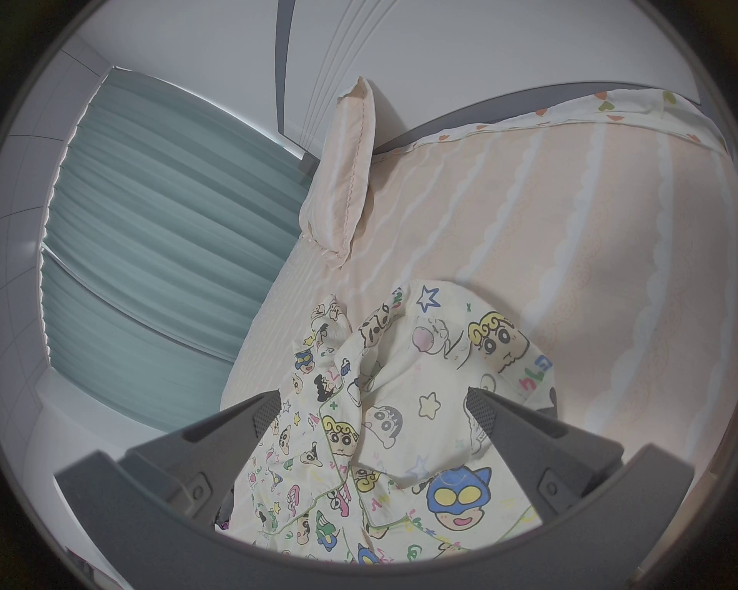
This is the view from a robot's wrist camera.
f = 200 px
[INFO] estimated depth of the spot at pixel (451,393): 14.5 cm
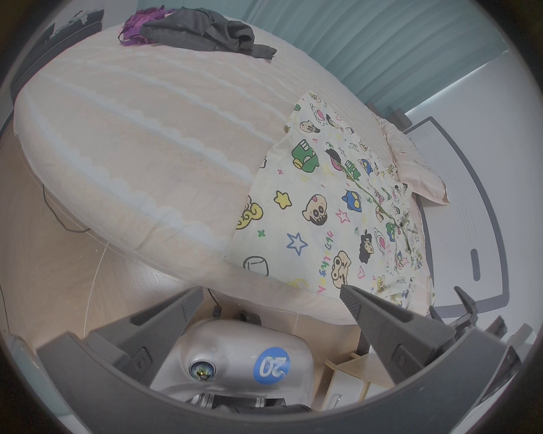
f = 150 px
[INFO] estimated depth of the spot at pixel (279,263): 13.7 cm
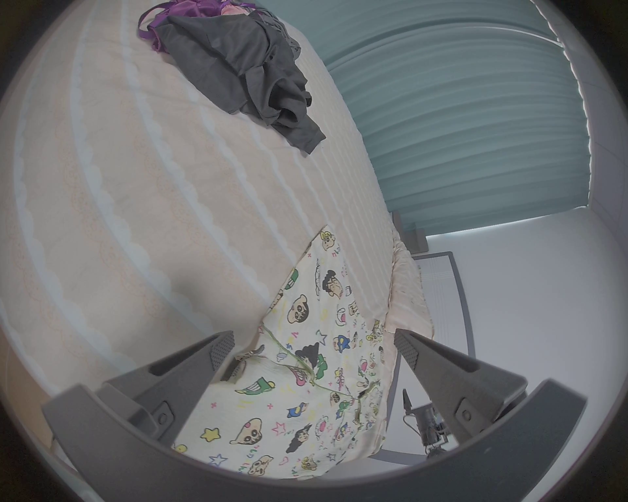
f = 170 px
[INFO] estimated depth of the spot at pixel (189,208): 14.7 cm
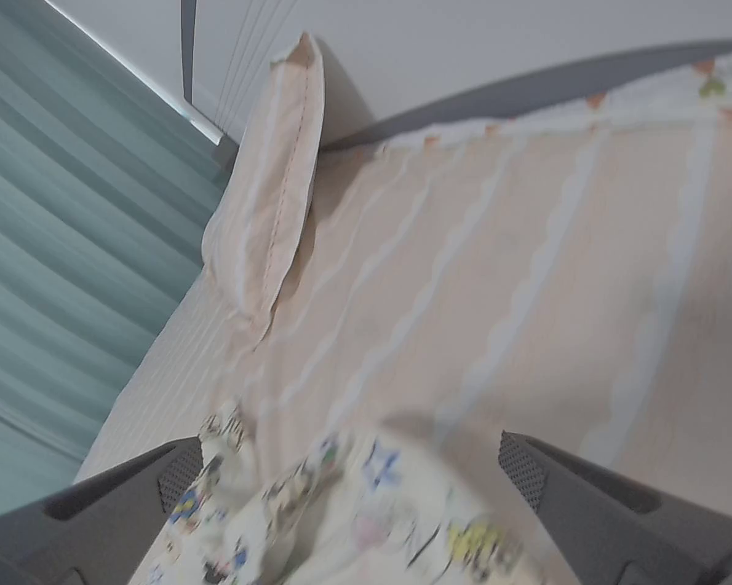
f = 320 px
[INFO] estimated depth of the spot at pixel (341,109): 50.2 cm
